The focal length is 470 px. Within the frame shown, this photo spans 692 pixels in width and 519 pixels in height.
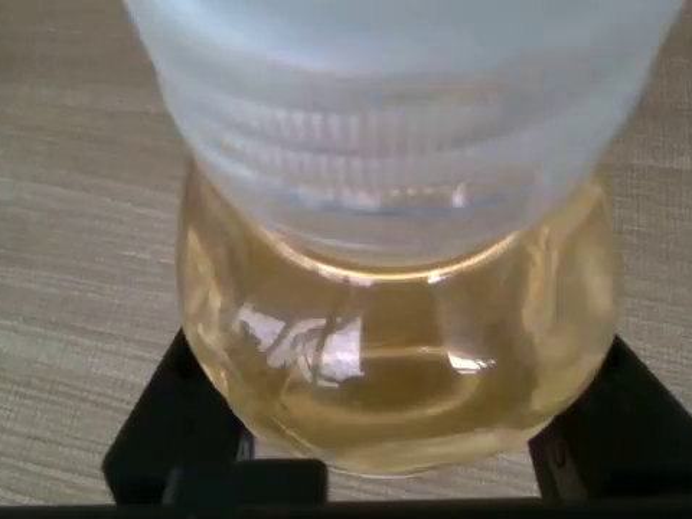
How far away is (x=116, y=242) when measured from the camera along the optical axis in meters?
0.225

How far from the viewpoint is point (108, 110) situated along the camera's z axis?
25.4 cm

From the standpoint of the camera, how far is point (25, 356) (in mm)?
209

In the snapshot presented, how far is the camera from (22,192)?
240mm

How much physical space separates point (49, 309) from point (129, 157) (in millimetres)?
84

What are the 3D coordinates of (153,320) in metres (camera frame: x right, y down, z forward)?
(-0.087, 0.028, 0.210)

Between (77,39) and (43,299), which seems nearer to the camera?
(43,299)

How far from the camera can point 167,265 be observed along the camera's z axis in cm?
21.9

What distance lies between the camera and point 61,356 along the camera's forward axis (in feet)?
0.681

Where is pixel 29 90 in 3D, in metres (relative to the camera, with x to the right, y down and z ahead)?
(-0.182, -0.098, 0.264)

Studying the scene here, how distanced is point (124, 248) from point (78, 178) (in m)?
0.052

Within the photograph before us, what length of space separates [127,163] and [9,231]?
2.67 inches

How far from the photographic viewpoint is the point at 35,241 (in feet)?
0.752

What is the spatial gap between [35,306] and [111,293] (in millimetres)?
38

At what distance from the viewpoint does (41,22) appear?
0.282 m

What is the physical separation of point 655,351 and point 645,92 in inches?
4.89

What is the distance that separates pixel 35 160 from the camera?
24.6cm

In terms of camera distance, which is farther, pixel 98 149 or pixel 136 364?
pixel 98 149

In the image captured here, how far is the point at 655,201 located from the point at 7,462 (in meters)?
0.300

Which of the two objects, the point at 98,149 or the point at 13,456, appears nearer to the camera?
the point at 13,456

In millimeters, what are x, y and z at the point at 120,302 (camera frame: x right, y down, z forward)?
(-104, 20, 214)
